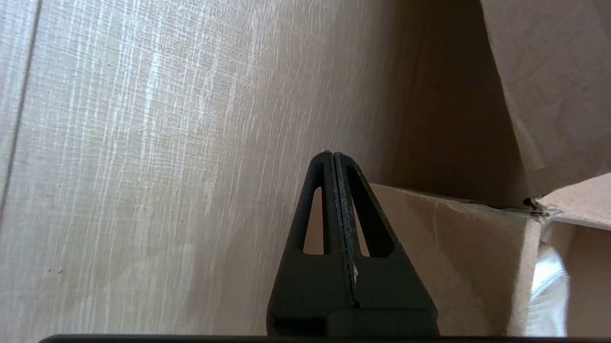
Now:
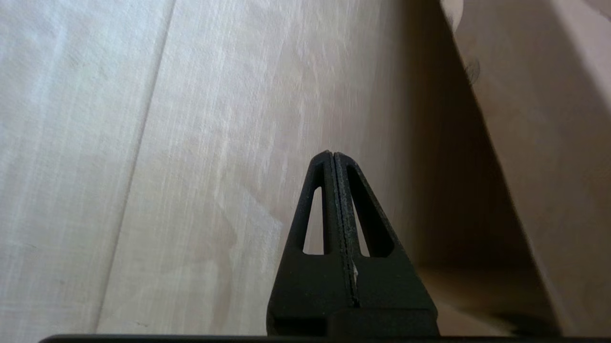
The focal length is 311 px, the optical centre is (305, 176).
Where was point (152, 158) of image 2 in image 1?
[51, 67]
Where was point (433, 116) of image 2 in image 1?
[410, 47]
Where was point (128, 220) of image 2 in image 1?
[22, 146]
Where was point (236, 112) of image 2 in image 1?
[169, 17]
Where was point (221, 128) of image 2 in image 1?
[149, 37]
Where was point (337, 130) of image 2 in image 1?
[298, 53]
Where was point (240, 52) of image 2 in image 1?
out of view
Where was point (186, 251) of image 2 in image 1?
[108, 187]
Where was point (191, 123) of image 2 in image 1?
[105, 25]
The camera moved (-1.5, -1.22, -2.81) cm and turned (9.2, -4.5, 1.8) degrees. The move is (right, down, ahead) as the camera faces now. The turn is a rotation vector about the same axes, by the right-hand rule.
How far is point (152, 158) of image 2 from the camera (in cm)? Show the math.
Match in image 1: (51, 67)
Lens distortion: small
Corrected for the turn = (51, 67) rotated by (-9.2, 4.5, -1.8) degrees = (96, 132)
Disparity in x = 96 - 152 = -56 px
Pixels from centre = 96 - 305 = -209 px
Depth = (focal length · move right - pixels from centre · move ahead) / disparity = (311 · (-1.5) - (-209) · (-2.81)) / (-56) = (-466.5 - 587.29) / (-56) = -1053.79 / (-56) = 18.8 cm
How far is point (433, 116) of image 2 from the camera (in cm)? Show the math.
Match in image 1: (410, 47)
Lens distortion: small
Corrected for the turn = (410, 47) rotated by (-9.2, 4.5, -1.8) degrees = (428, 96)
Disparity in y = 96 - 116 = -20 px
Pixels from centre = 96 - 176 = -80 px
Depth = (focal length · move down - pixels from centre · move ahead) / disparity = (311 · (-1.22) - (-80) · (-2.81)) / (-20) = (-379.42 - 224.8) / (-20) = -604.22 / (-20) = 30.2 cm
